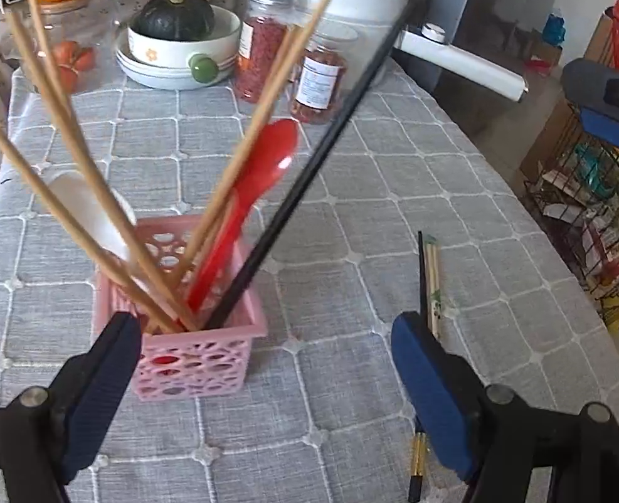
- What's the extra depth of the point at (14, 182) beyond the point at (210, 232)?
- 3.6 in.
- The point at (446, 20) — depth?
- 21.7 in.
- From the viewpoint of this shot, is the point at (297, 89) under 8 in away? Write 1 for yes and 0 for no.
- 0
